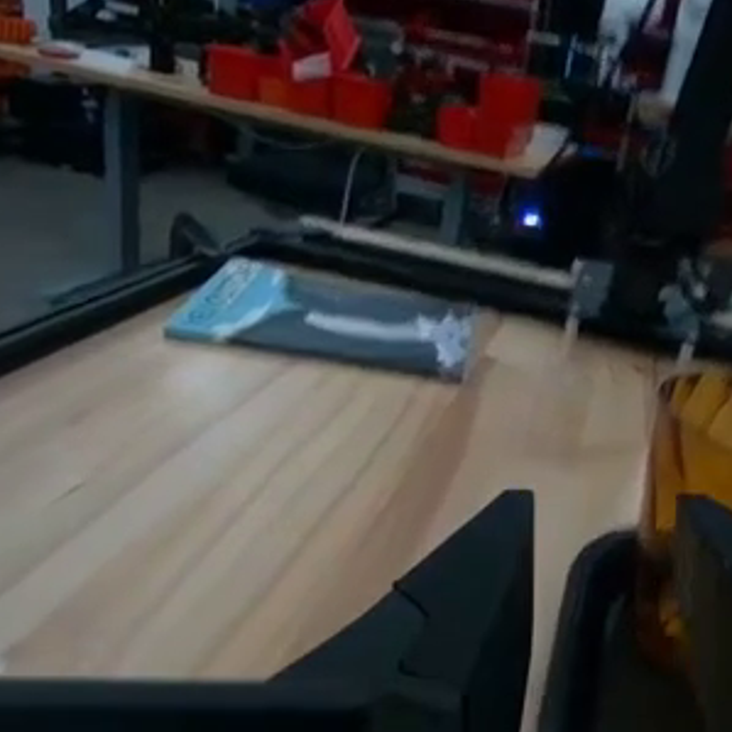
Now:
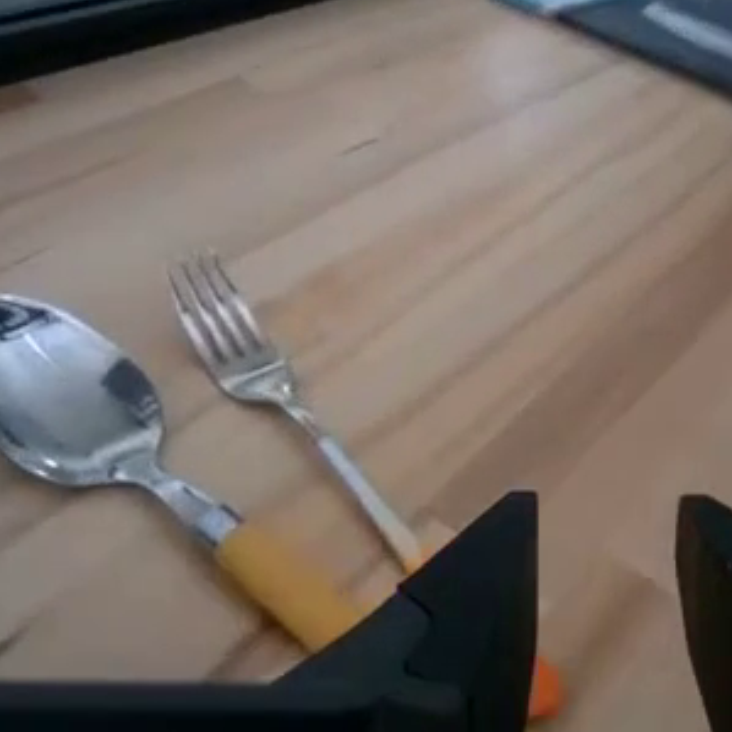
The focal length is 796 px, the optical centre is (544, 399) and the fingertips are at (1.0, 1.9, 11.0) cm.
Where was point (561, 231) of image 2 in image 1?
[275, 512]
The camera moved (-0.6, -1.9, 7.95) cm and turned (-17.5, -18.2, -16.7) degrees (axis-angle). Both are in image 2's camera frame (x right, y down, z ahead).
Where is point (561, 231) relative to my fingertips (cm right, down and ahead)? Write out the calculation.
In image 1: (275, 512)
Lens distortion: small, but the point shifts too little to triangulate reliably
Depth by eye ≈ 34.6 cm
Right of the camera = (x - centre x) · depth / focal length = (561 - 544) · 34.6 / 796 = 0.7 cm
Down from the camera = (y - centre y) · depth / focal length = (231 - 399) · 34.6 / 796 = -7.3 cm
Offset = (right, down, depth) - fingertips = (0.7, -7.3, 34.6) - (1.0, 1.9, 11.0) = (-0.3, -9.2, 23.6) cm
Would the fingertips close on that exact spot? no
